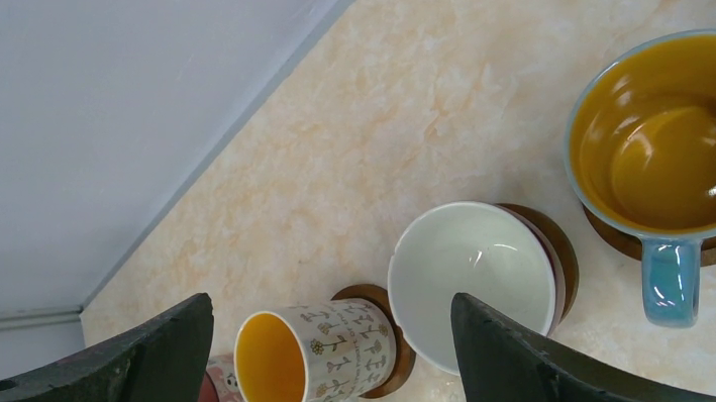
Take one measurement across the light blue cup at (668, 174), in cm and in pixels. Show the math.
Physical size ≈ 12.9 cm
Edge pixels: (668, 35), (668, 326)
Apparent size = 326 - 35 = 291 px
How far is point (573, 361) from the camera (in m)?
0.09
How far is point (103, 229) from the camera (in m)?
0.72
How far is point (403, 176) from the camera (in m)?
0.41
